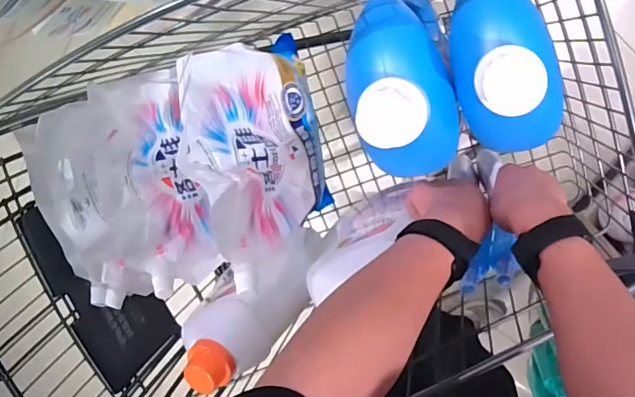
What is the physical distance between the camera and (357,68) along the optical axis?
1.494 ft

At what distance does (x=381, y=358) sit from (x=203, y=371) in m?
0.29

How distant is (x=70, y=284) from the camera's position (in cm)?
58.9

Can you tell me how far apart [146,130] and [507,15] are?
0.42 metres

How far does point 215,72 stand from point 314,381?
38.3 cm

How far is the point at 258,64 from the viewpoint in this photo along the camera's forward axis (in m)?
0.60

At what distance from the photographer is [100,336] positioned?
0.60m

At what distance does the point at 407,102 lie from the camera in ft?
1.28

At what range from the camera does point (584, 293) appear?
0.986ft

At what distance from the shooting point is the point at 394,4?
0.46m

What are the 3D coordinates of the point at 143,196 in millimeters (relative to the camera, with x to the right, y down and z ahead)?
(-211, -7, 567)

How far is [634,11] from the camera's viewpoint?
979 mm

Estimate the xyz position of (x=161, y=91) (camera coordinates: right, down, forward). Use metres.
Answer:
(-0.204, -0.135, 0.599)

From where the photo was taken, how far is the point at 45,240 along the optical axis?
581 millimetres

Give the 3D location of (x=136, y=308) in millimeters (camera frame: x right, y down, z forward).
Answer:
(-262, 143, 653)
